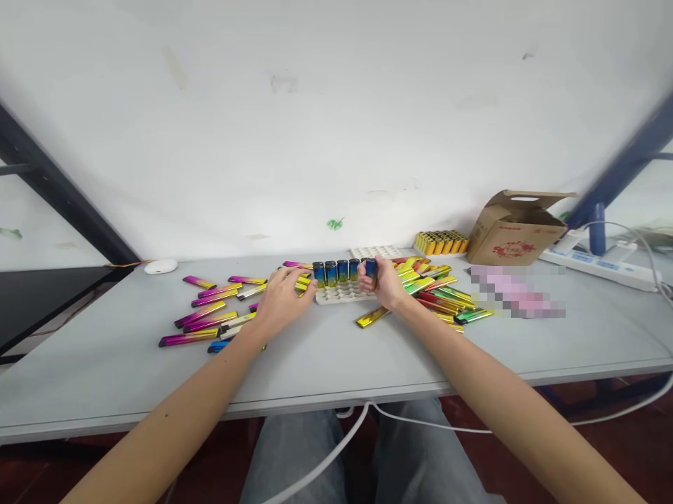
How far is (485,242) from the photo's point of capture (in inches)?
19.29

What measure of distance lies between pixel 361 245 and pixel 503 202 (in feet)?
1.118

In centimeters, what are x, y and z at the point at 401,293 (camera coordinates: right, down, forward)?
(9.4, 7.9, 31.9)

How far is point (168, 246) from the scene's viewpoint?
559 millimetres

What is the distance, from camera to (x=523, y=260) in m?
0.502

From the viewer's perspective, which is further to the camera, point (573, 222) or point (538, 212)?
point (573, 222)

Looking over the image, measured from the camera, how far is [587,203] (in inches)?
21.44

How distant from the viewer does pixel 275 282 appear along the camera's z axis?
36.2 cm

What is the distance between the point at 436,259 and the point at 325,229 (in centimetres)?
29.1

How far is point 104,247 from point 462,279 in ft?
2.622

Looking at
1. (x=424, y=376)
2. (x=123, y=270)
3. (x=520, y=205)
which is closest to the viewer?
(x=424, y=376)

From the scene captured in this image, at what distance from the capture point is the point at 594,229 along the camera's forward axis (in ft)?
1.761

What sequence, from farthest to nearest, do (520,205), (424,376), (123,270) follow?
(123,270) > (520,205) > (424,376)

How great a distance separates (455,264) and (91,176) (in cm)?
84.7

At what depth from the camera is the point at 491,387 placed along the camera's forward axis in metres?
0.232

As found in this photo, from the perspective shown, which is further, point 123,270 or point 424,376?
point 123,270

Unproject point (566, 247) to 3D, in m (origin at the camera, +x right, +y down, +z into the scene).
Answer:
(0.552, -0.015, 0.526)

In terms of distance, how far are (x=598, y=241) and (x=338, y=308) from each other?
26.89 inches

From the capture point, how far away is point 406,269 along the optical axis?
484 millimetres

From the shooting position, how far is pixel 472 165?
0.464 meters

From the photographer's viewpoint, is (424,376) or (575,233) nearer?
(424,376)

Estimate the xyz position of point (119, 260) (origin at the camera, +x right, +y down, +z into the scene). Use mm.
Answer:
(-516, 25, 541)

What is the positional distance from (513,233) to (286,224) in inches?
19.64
